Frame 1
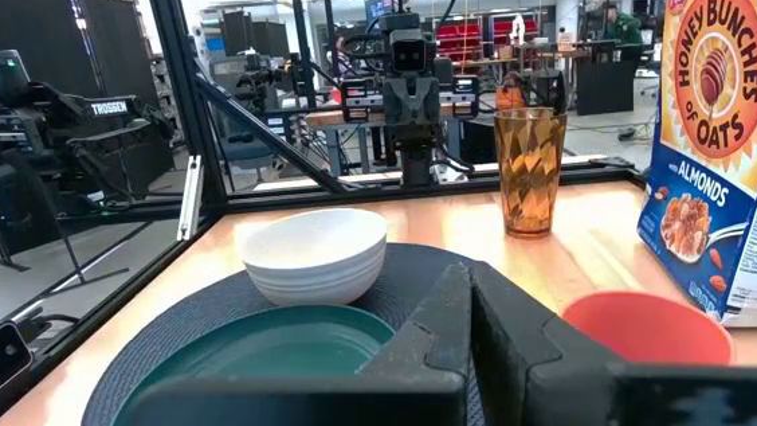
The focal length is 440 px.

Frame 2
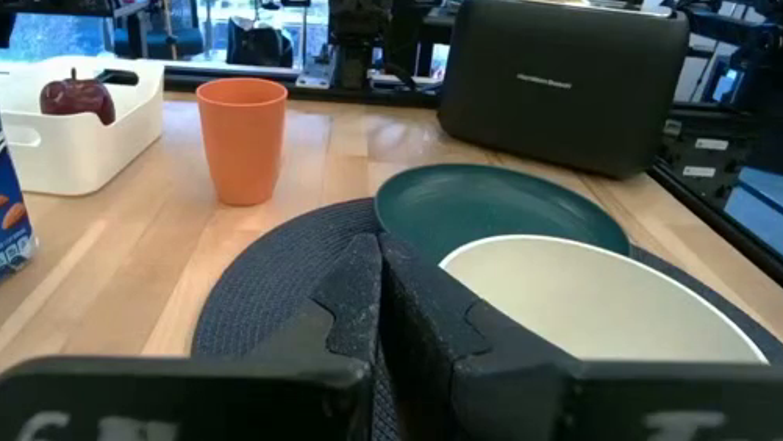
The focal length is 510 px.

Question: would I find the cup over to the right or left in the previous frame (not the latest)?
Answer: right

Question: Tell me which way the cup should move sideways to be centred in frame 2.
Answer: right

